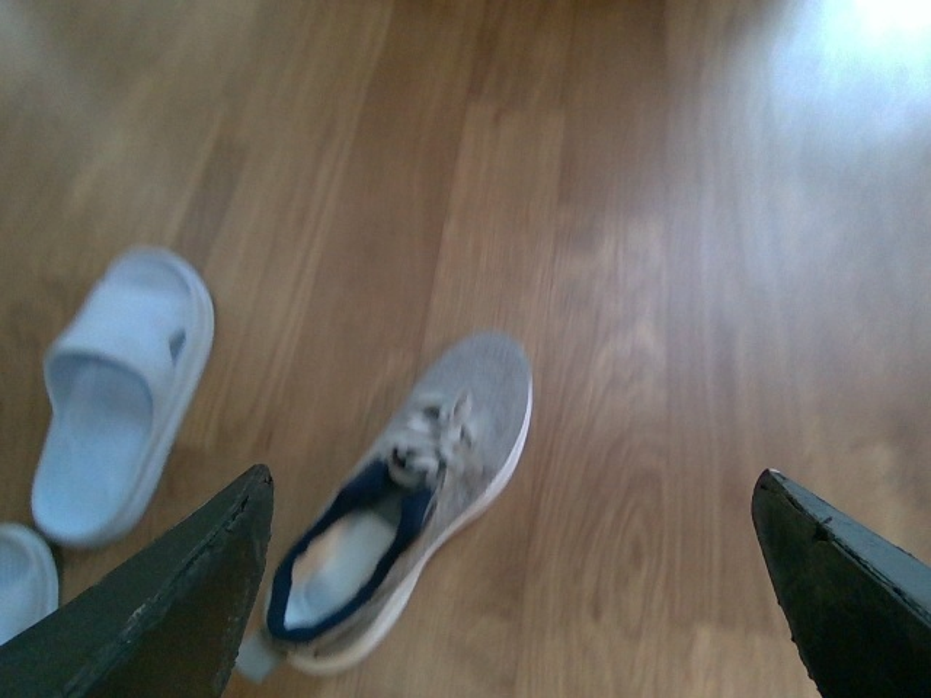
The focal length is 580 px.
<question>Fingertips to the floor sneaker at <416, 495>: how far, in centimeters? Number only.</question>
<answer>25.9</answer>
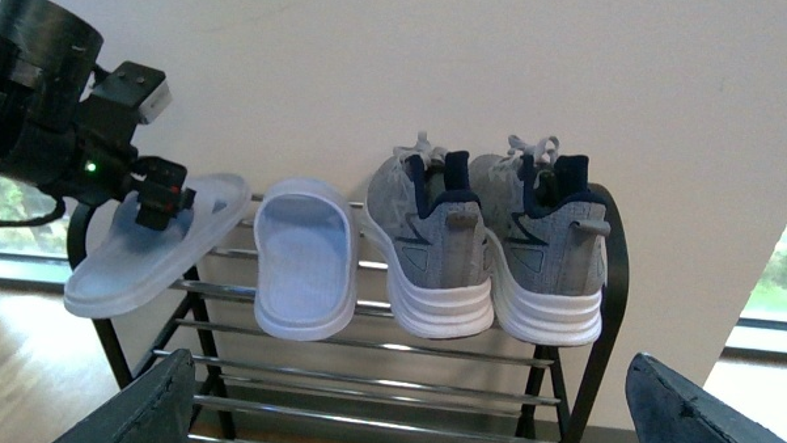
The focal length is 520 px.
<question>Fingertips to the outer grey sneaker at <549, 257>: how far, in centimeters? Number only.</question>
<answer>28.4</answer>
